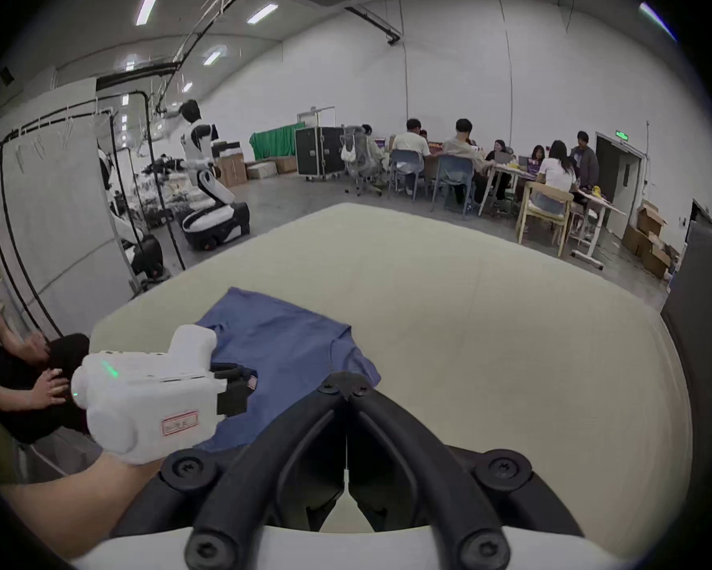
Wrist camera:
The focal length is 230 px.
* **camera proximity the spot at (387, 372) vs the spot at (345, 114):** the spot at (387, 372)
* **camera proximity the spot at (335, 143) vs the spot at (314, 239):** the spot at (314, 239)
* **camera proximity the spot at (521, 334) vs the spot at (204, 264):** the spot at (521, 334)
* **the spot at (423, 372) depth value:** 40 centimetres
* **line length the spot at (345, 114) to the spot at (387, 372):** 727 centimetres
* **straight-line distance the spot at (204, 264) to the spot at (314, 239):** 46 centimetres
